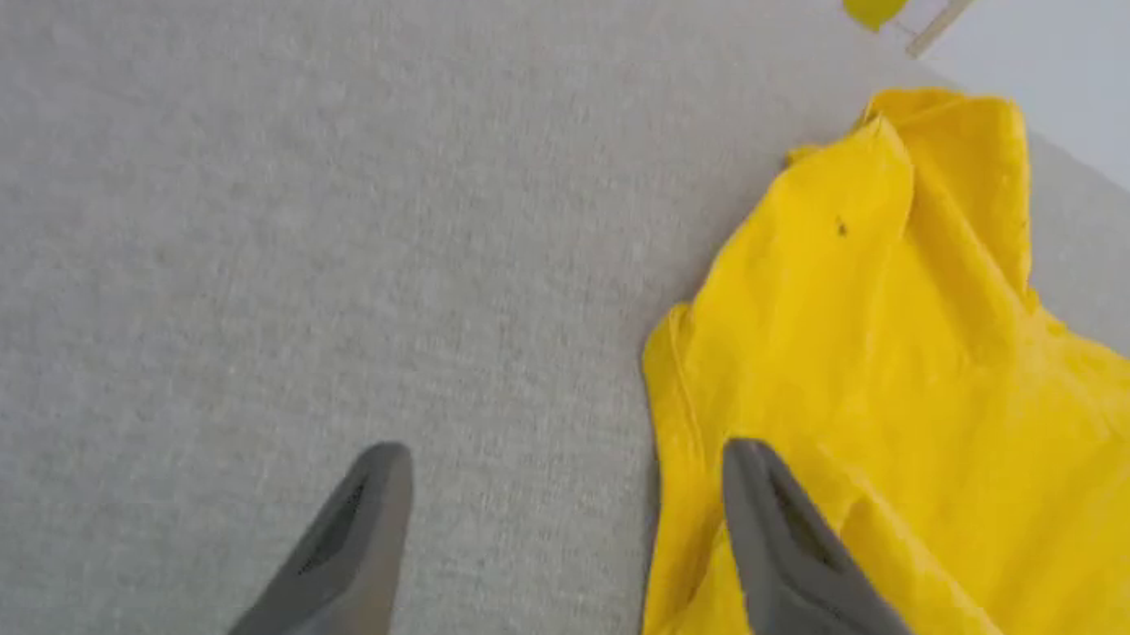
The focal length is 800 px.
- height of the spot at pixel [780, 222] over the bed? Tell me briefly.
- It's 2.0 centimetres up.
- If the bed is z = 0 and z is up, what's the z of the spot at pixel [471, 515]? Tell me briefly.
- It's 0.0 centimetres up.
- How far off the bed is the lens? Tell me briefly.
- The camera is at 16.5 centimetres.
